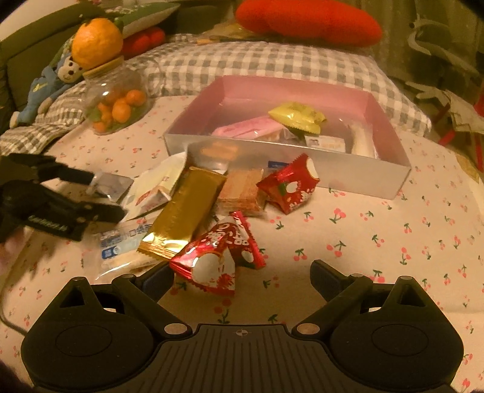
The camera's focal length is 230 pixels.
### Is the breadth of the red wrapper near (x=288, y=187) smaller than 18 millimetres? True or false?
false

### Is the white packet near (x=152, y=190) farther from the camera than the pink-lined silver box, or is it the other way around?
the pink-lined silver box

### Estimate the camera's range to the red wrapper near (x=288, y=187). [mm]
approx. 167 millimetres

